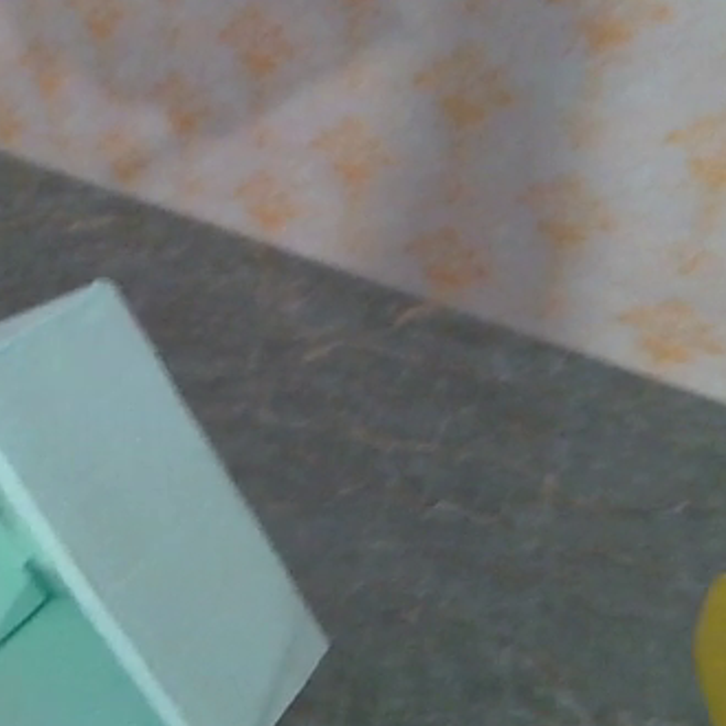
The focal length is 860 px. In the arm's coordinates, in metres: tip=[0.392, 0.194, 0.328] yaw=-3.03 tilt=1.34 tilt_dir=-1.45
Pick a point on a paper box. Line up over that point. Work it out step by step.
Paper box: pixel (119, 504)
Spot straight below the gripper: below the image
Gap right in the image ≈ -0.032 m
Gap up in the image ≈ 0.061 m
Image right, in the arm's axes = (cos(yaw), sin(yaw)) = (cos(-3.03), sin(-3.03)) = (-0.994, -0.111)
Image up, in the arm's axes = (-sin(yaw), cos(yaw)) = (0.111, -0.994)
Move = gap right · image right + gap up · image up = -0.032 · (-0.994, -0.111) + 0.061 · (0.111, -0.994) = (0.039, -0.057) m
Target = tip + move = (0.392, 0.194) + (0.039, -0.057) = (0.431, 0.137) m
Distance to move = √(0.039² + (-0.057)²) = 0.069 m
Lined up before the move (within 0.02 m)? 0.069 ≥ 0.02, so no
